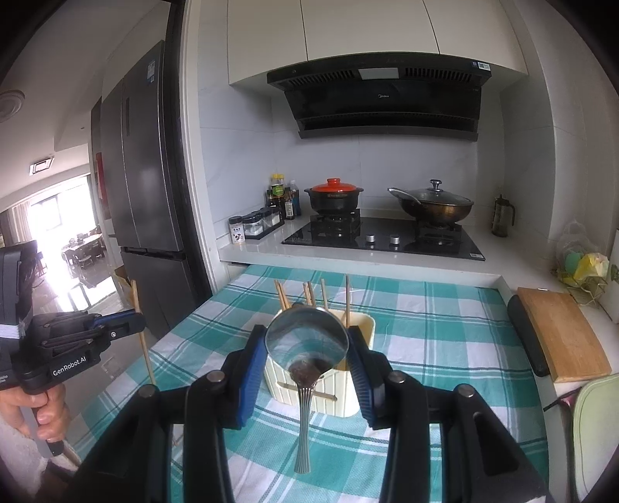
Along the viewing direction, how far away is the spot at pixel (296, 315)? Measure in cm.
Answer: 11cm, roughly.
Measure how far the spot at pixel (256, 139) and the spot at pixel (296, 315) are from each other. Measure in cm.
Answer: Approximately 121cm.
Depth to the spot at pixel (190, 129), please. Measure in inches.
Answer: Approximately 27in.
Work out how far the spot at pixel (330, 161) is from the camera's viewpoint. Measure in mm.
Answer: 1180mm.
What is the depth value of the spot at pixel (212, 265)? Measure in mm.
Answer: It's 915mm away.
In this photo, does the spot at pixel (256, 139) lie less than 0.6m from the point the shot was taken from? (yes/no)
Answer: No
